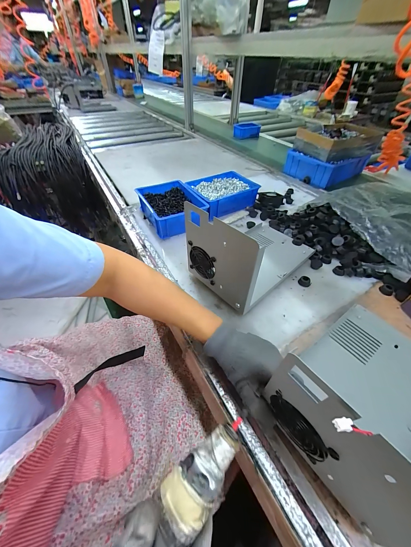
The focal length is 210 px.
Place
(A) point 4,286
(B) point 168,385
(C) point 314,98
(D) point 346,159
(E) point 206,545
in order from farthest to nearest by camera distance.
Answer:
(C) point 314,98 > (D) point 346,159 > (B) point 168,385 > (A) point 4,286 > (E) point 206,545

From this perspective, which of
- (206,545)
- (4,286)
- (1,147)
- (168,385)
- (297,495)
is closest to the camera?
(206,545)

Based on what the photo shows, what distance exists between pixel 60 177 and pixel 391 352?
1.310m

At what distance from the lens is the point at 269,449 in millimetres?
263

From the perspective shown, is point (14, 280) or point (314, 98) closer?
point (14, 280)

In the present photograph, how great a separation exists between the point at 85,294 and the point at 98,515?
27.0 centimetres

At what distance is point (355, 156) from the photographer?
77.8cm

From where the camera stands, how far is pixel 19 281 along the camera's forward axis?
0.209 metres

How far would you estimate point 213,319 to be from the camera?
313mm

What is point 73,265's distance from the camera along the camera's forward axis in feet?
0.807

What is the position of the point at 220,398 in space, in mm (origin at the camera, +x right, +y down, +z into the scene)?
(21, 177, 304)

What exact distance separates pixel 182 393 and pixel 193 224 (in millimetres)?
332

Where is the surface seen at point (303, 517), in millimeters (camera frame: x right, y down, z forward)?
(103, 256, 224)

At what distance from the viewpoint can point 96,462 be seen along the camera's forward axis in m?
0.295

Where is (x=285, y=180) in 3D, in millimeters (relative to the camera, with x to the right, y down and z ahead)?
(318, -367, 849)

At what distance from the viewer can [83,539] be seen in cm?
24.7

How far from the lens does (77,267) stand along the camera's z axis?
0.251 meters

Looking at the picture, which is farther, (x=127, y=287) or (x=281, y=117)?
(x=281, y=117)

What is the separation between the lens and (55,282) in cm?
23.8

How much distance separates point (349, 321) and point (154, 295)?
33.3 centimetres

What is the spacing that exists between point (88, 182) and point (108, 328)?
83.7cm

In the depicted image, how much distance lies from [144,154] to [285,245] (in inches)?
35.30

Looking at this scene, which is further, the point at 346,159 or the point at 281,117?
the point at 281,117
